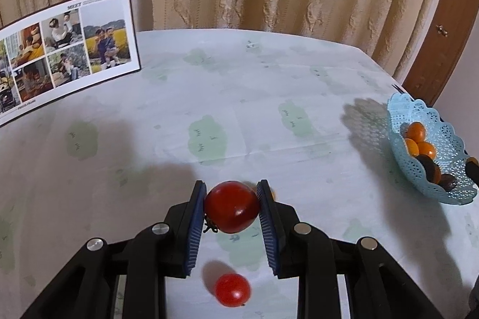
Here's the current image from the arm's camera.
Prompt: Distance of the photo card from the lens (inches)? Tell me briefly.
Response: Approximately 9.2 in.

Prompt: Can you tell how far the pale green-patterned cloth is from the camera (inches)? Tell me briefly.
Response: Maybe 10.0 in.

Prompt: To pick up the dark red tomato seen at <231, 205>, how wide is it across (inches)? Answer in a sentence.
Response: I'd say 1.1 in.

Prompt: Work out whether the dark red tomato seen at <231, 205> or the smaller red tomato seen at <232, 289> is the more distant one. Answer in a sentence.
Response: My answer is the smaller red tomato.

